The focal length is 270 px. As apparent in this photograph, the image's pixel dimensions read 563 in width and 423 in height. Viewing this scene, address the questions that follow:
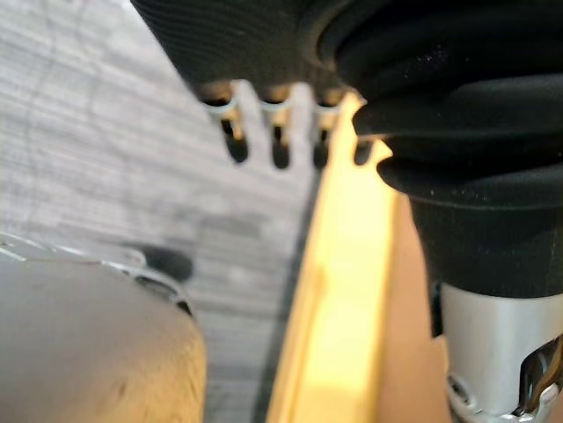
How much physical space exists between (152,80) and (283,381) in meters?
0.619

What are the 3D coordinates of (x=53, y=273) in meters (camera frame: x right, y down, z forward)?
(-0.130, 0.030, 0.146)

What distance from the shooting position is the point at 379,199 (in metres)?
0.521

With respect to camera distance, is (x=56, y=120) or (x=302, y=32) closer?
(x=302, y=32)

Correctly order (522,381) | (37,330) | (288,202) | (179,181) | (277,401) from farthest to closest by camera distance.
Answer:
(288,202)
(179,181)
(277,401)
(37,330)
(522,381)

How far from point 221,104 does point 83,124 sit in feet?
1.704

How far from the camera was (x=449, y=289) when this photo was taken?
0.224ft

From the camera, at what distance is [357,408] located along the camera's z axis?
44.1 cm

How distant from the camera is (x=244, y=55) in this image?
0.262ft

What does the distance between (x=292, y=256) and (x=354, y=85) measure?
58.4 cm

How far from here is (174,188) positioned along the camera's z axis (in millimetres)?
539

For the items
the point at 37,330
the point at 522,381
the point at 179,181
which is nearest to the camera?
the point at 522,381

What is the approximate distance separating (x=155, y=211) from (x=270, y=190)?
0.249 m

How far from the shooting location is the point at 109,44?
0.517 metres

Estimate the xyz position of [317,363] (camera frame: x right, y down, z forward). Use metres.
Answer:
(0.044, 0.231, 0.426)

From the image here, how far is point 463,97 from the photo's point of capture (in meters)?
0.046

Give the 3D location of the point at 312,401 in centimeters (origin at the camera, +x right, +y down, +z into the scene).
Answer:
(3.6, 28.3, 41.4)

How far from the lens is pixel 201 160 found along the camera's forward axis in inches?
22.34

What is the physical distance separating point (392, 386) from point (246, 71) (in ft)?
1.684

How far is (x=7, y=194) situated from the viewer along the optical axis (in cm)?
43.2

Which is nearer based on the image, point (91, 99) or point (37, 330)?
point (37, 330)

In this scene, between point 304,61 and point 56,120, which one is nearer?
point 304,61

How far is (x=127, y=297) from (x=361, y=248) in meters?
0.402
